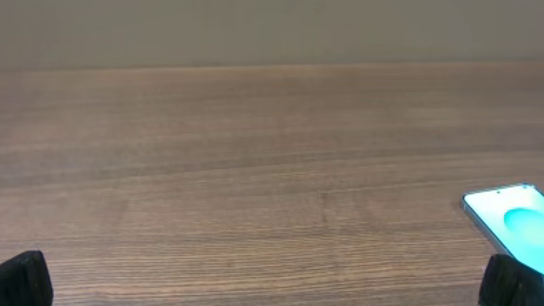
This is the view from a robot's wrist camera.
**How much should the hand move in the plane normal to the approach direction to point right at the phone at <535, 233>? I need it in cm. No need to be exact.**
It's 20 cm right and 15 cm down in the gripper's frame.

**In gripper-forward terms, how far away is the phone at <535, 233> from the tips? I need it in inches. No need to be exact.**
7 in forward.

